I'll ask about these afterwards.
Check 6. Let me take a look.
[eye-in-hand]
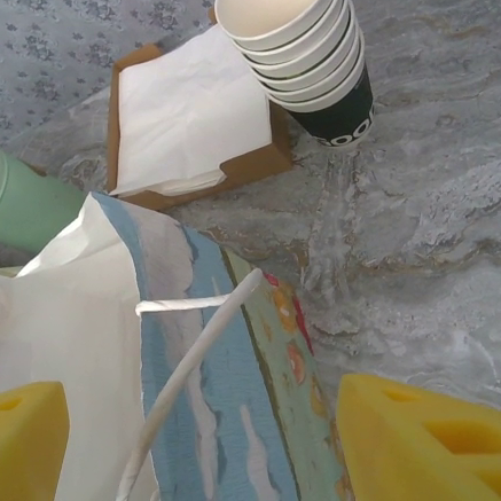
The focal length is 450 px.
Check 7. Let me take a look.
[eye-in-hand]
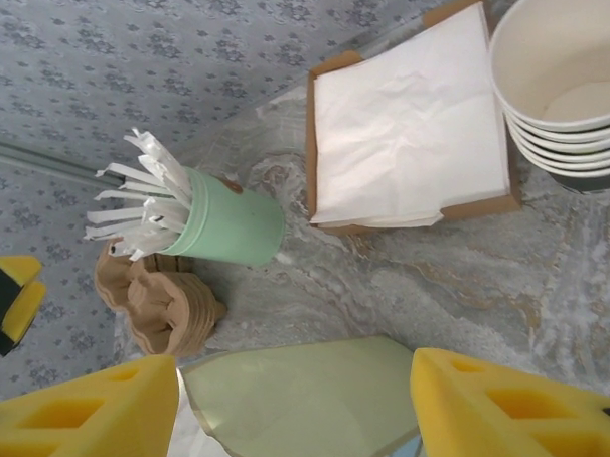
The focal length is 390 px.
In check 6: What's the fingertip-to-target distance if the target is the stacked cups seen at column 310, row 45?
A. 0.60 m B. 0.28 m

B

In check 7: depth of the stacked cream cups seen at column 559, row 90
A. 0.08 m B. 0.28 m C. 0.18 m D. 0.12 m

B

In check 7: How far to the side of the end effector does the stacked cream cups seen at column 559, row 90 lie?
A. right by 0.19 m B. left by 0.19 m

A

